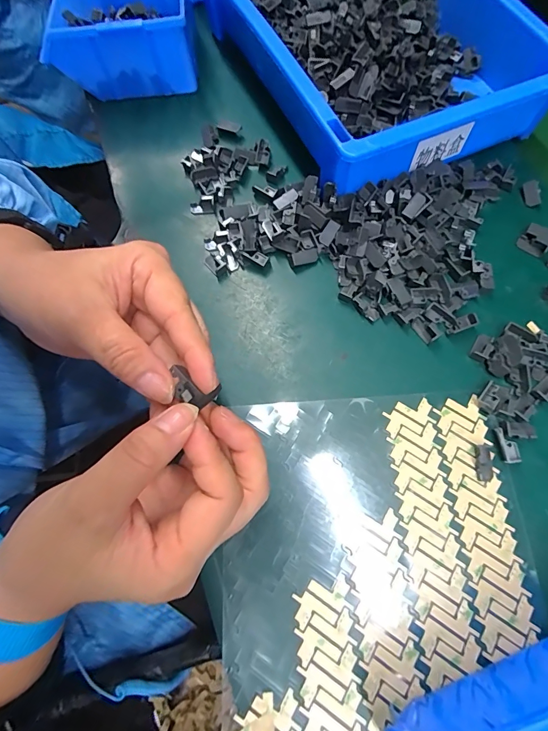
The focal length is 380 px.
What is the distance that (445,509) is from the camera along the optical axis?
0.772 ft

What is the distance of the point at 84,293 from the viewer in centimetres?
17.3

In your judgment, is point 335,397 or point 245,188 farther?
point 245,188

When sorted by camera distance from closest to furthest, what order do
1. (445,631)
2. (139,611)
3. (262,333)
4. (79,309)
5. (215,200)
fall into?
(79,309) < (445,631) < (262,333) < (215,200) < (139,611)

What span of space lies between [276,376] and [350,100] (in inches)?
9.37

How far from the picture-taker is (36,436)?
250mm

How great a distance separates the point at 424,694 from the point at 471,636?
0.127 feet

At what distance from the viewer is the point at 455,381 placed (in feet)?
0.859

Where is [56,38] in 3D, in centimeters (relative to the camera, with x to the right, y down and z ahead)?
(-17.5, -26.5, 30.7)

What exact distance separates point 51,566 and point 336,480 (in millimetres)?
156

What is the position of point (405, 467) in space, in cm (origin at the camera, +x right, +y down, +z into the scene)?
(8.5, 6.5, 24.5)

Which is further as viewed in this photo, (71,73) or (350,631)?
(71,73)

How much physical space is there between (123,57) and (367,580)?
446 millimetres

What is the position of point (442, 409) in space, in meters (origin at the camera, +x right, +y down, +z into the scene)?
(0.114, 0.029, 0.255)

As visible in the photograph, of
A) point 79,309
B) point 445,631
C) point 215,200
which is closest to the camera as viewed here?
point 79,309

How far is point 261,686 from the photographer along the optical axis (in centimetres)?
21.0

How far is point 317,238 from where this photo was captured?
0.297 m

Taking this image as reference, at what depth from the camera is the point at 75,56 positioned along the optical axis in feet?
1.057

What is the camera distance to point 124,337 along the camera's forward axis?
172mm

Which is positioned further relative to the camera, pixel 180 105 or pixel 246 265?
pixel 180 105

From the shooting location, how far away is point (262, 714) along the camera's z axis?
8.09 inches

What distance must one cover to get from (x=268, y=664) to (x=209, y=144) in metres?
0.384

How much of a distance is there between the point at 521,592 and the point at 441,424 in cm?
10.1
